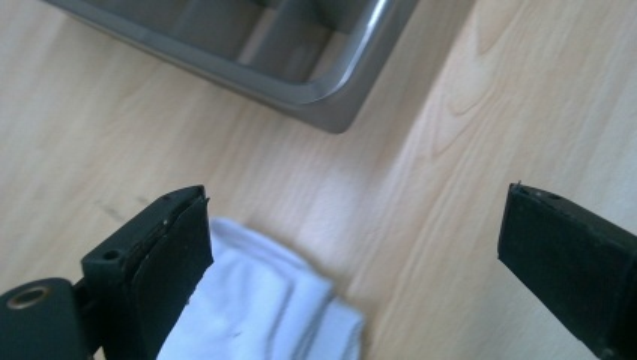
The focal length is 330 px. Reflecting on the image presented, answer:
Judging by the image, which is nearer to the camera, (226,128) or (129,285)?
(129,285)

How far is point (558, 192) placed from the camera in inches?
6.86

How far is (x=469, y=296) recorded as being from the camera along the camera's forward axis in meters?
0.17

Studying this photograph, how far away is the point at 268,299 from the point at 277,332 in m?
0.02

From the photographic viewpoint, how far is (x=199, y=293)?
0.18 m

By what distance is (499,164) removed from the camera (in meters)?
0.18

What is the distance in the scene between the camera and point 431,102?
0.653 ft

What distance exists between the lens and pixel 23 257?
250 mm

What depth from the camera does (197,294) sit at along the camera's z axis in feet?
0.58

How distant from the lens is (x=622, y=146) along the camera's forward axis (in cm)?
17.1

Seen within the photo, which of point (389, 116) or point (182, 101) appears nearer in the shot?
point (389, 116)

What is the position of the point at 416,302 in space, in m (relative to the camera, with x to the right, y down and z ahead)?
(0.056, 0.069, 0.181)

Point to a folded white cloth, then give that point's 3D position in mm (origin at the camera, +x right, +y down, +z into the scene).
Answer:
(259, 311), at (-31, 70, 172)

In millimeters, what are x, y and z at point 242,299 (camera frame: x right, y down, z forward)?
(-40, 65, 174)

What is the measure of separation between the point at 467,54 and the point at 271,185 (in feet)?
0.48

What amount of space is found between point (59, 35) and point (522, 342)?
16.42 inches

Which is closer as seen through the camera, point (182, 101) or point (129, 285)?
point (129, 285)

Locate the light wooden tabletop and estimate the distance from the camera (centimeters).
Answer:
(487, 113), 19.0 centimeters

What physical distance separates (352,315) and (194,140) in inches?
6.29
